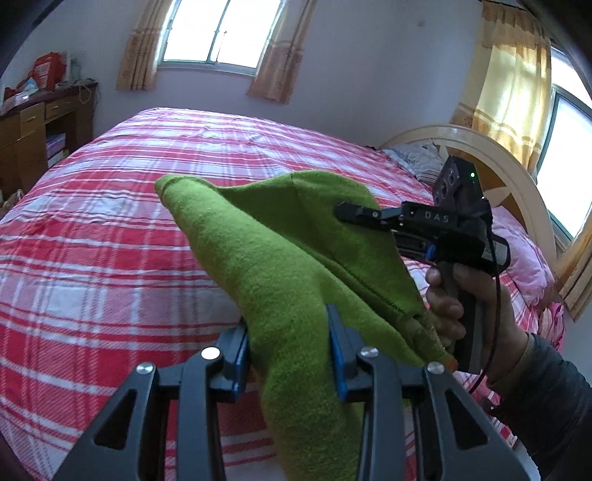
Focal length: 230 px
Looking at this photo, what's the depth of the spot at column 282, row 74? -> 1.499 m
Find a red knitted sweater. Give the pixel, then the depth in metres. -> red knitted sweater not found
What's nearer the camera in this picture, the green sweater seen at column 274, row 259 or the spot at column 432, row 153? -> the green sweater seen at column 274, row 259
Along the optical axis, what's the offset from the spot at column 194, row 328 to the spot at column 228, row 151? -> 0.370 m
